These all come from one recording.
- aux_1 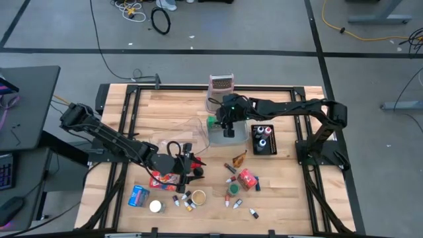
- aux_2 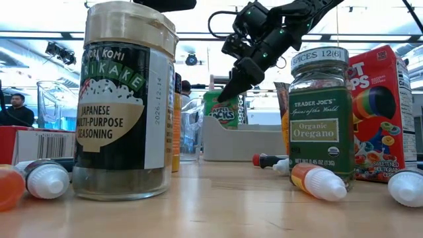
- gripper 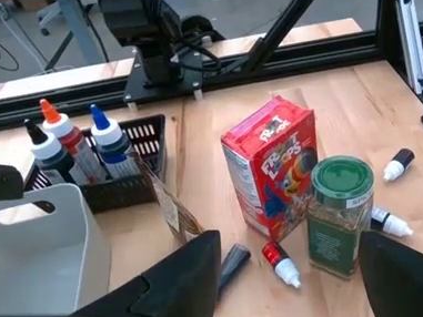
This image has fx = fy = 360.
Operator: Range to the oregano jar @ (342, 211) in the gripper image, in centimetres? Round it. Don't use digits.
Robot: Twenty-six centimetres.
